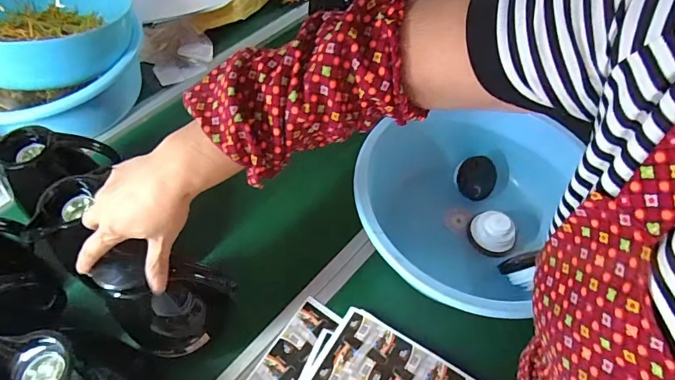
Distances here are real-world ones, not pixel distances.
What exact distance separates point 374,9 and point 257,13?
82.2 cm

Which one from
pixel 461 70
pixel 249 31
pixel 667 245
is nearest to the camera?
pixel 667 245

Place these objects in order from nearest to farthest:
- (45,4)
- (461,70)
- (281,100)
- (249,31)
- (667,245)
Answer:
(667,245) < (461,70) < (281,100) < (45,4) < (249,31)

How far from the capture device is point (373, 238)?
0.561 metres

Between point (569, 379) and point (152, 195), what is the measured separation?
1.206 ft

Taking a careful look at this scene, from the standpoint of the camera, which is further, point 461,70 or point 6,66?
point 6,66

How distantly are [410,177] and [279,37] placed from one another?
54.5cm

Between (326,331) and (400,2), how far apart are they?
0.470 metres

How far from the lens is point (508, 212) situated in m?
0.753

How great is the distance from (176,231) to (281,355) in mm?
288

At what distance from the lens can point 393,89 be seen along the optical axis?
330 millimetres

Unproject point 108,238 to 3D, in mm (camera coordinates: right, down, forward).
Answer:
(-223, 47, 404)

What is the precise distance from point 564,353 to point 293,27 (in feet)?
3.271

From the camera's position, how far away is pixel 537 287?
34.2 cm

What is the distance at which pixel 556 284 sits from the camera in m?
0.315

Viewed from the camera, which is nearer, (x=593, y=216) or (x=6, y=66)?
(x=593, y=216)

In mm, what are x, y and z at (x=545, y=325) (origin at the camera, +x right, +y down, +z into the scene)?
(161, 105, 324)

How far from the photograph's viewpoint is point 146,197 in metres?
0.380

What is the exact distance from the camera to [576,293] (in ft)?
0.957

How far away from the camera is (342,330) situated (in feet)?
1.989

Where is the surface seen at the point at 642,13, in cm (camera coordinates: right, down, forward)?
(16.2, -9.4, 22.2)

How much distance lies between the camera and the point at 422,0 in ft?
1.074

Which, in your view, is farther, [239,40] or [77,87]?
[239,40]
